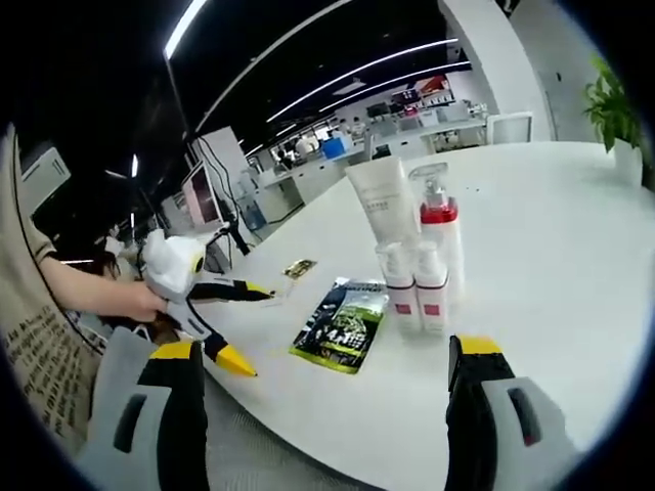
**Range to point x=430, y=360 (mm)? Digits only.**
184

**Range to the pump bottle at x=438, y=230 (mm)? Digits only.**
182

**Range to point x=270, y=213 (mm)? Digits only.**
3822

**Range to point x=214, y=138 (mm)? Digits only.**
3800

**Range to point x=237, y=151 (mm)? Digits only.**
3947

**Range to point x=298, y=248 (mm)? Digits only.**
598

